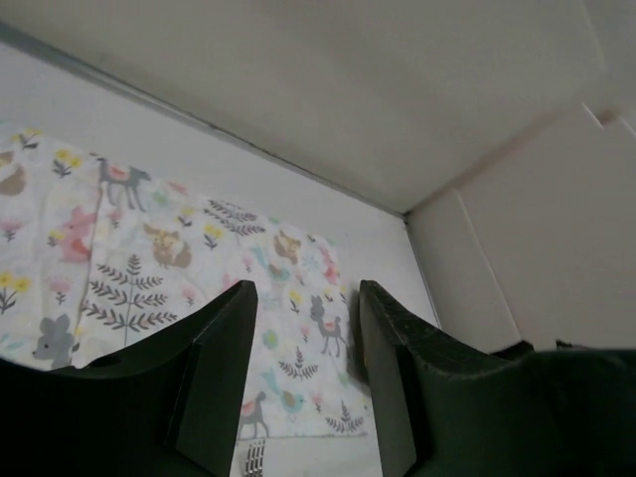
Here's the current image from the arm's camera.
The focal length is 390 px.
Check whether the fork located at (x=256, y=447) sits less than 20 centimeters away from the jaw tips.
No
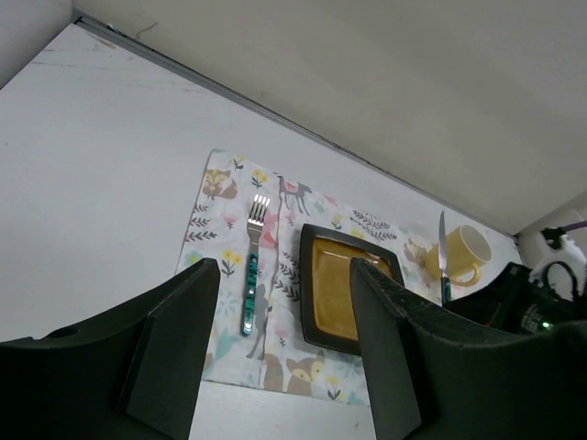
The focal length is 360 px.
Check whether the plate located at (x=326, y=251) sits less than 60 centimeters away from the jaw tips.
Yes
